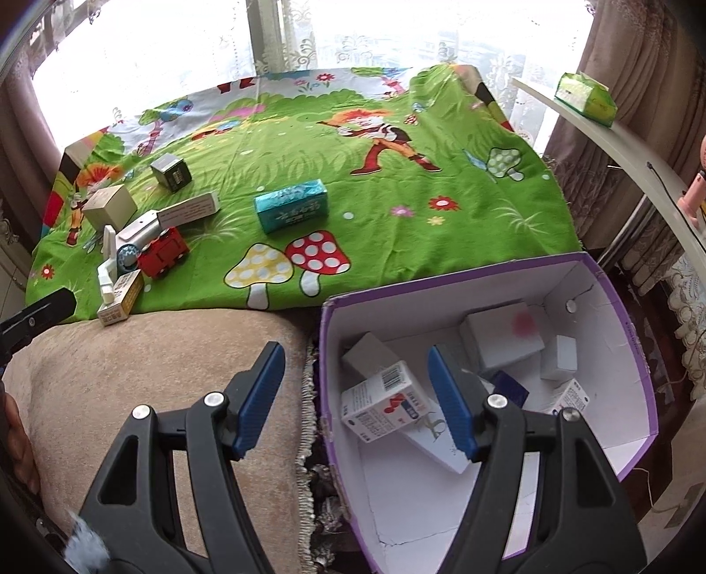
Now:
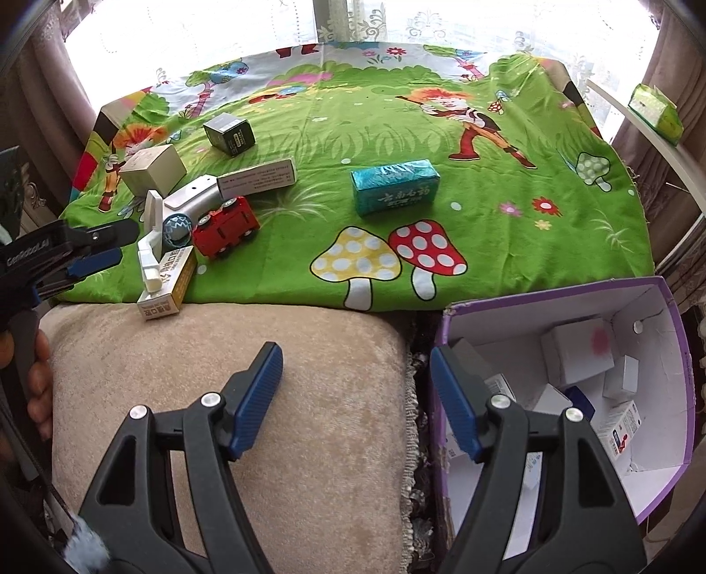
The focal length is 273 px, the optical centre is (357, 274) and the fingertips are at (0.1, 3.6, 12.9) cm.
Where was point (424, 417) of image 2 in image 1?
[318, 396]
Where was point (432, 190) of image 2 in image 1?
[322, 205]
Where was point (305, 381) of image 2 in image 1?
[202, 355]
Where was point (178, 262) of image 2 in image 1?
[128, 281]
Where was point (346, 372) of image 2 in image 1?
[234, 351]
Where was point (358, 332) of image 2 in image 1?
[253, 324]
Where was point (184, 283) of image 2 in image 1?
[133, 297]
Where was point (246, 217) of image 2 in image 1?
[177, 243]
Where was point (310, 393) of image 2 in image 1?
[205, 363]
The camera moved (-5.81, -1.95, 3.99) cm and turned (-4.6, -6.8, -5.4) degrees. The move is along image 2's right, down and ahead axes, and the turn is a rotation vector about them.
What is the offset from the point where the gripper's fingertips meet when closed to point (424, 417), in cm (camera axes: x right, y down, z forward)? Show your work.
Same point in image 1: (318, 396)
Lens distortion: too large to triangulate
Depth ≈ 16.5 cm
Right of the camera ≈ 4.6 cm
Down from the camera ≈ 9.9 cm
From the fingertips = (right, down, depth) - fingertips = (4.6, 9.9, 16.5) - (0.1, 3.6, 12.9) = (4.5, 6.3, 3.6) cm
Between the fingers? no
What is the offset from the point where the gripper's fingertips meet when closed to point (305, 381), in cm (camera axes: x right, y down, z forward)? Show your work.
Same point in image 1: (202, 355)
Lens distortion: too large to triangulate
Depth ≈ 11.9 cm
Right of the camera ≈ -2.4 cm
Down from the camera ≈ 5.0 cm
From the fingertips = (right, down, depth) - fingertips = (-2.4, 5.0, 11.9) - (0.1, 3.6, 12.9) = (-2.5, 1.4, -1.0) cm
Between the fingers? maybe
